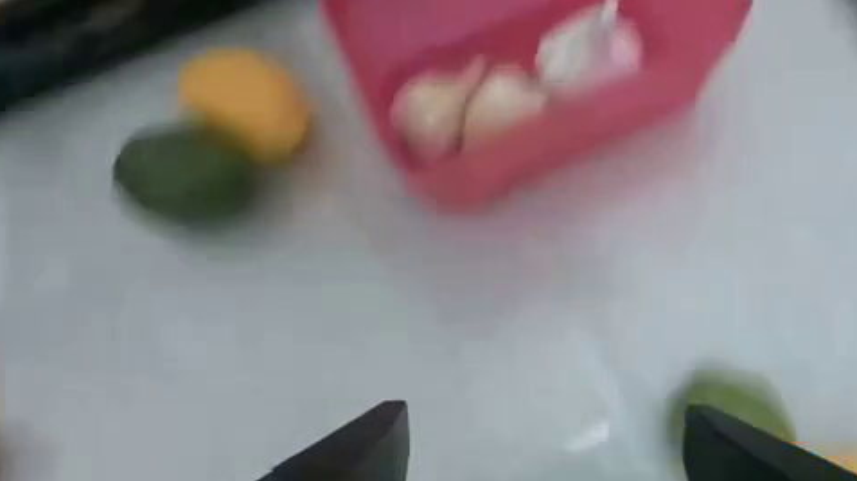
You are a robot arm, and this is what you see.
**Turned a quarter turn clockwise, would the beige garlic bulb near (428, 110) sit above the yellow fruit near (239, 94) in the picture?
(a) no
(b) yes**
(a) no

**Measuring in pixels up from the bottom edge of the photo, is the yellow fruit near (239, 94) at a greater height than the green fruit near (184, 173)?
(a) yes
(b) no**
(a) yes

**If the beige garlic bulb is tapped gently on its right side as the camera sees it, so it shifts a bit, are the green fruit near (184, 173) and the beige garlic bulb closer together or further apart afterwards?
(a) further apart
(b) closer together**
(b) closer together

